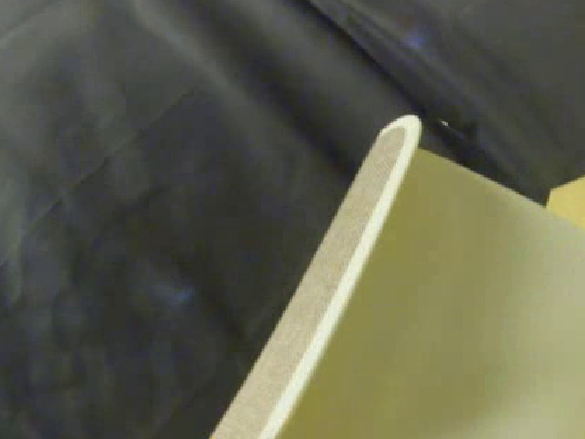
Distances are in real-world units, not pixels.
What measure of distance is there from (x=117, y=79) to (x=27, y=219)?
0.315 meters

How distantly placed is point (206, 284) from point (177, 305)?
0.055 m

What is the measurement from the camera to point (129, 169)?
0.675m

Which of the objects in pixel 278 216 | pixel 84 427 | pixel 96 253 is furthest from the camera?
pixel 278 216

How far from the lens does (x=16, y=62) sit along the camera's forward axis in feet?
2.196

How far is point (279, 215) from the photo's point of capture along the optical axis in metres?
0.717

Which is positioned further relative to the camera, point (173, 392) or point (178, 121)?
point (178, 121)

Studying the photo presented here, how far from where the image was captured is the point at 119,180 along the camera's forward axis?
664mm

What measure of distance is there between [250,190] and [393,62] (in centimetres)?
46.2

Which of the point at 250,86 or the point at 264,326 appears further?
the point at 250,86

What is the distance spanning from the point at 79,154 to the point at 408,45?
0.674 m

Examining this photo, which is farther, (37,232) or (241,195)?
(241,195)

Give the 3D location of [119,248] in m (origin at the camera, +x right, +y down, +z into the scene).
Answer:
(-0.248, 0.045, 0.630)

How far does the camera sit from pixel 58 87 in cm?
68.1

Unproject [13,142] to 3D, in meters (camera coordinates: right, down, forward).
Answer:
(-0.436, -0.154, 0.628)

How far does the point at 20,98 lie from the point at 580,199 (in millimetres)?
978

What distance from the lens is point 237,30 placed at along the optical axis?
83.8 cm

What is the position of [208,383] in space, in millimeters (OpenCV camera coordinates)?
(-114, 259, 591)

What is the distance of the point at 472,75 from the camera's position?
82.4cm

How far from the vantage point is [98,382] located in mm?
554

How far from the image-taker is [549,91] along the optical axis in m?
0.736

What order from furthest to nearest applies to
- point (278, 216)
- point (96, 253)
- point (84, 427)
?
point (278, 216)
point (96, 253)
point (84, 427)

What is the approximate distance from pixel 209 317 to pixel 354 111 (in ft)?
1.625
